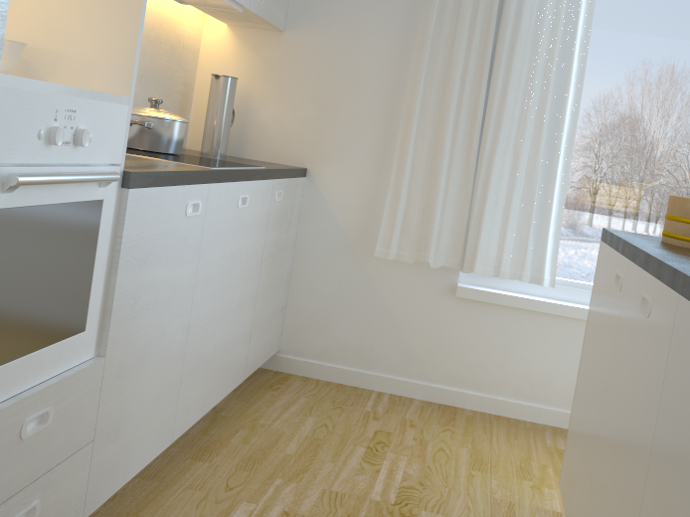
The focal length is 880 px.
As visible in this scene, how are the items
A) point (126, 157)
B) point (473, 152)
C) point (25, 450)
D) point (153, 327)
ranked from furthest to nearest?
point (473, 152) → point (126, 157) → point (153, 327) → point (25, 450)

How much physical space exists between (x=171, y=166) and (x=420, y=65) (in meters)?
1.64

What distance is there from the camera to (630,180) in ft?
12.7

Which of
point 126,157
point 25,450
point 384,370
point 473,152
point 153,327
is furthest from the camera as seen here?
point 384,370

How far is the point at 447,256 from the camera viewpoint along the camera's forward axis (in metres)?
3.86

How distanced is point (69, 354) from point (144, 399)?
0.51 m

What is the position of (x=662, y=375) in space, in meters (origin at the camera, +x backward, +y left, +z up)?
(-1.70, -0.60, -0.22)

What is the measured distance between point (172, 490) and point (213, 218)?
82 cm

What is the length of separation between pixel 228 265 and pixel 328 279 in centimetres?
109

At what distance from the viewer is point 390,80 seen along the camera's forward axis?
12.8 feet

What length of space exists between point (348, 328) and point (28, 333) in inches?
94.4

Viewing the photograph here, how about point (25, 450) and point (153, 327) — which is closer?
point (25, 450)

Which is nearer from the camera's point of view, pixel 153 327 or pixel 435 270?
pixel 153 327

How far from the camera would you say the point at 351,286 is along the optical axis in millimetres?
4037

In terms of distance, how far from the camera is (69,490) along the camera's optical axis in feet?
6.71

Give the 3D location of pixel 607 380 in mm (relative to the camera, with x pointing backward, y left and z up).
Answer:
(-2300, -677, -312)

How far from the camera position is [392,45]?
3.89m

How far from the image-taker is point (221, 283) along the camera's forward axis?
9.73 ft

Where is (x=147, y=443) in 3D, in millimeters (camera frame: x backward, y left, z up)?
(-2526, 557, -521)

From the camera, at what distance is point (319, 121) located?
3.98 metres

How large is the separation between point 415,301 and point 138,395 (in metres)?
1.84

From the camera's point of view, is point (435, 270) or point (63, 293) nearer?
point (63, 293)

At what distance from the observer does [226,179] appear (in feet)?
9.20
